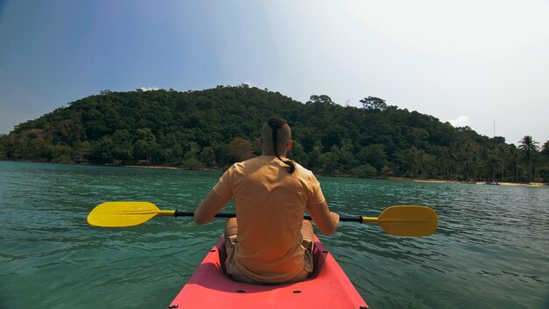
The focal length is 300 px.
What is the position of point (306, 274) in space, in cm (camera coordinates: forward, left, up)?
(297, -31, -118)

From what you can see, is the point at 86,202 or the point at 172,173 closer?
the point at 86,202

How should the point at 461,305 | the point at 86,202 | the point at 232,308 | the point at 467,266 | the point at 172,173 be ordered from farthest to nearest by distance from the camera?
the point at 172,173
the point at 86,202
the point at 467,266
the point at 461,305
the point at 232,308

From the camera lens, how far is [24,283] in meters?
4.35

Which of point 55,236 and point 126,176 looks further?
point 126,176

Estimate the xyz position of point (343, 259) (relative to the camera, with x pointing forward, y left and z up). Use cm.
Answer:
(623, -142, -216)

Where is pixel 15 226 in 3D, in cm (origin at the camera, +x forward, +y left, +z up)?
(786, 674, -188)

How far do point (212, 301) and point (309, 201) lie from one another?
3.62 ft

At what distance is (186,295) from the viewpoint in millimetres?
2457

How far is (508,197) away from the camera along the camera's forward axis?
3148cm

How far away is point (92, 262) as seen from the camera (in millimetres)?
5352

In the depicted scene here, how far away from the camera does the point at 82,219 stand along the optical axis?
9.34 metres

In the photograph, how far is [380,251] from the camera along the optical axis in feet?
23.0

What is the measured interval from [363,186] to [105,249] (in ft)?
131

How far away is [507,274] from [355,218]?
155 inches

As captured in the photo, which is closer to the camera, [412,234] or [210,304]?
[210,304]

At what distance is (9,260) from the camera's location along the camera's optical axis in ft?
17.5

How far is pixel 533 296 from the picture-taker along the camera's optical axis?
4.76m

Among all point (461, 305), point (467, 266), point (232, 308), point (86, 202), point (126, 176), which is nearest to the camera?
point (232, 308)

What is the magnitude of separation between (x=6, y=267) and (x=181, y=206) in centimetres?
825

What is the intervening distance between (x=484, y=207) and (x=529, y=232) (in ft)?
32.0

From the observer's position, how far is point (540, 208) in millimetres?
21156

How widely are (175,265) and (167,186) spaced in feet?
68.9
